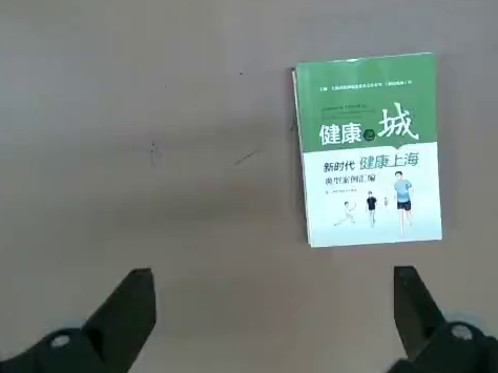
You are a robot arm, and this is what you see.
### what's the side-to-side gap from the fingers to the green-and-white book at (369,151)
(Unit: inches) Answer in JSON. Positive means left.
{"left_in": -3.8}

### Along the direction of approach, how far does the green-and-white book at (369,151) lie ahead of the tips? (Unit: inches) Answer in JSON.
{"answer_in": 14.3}

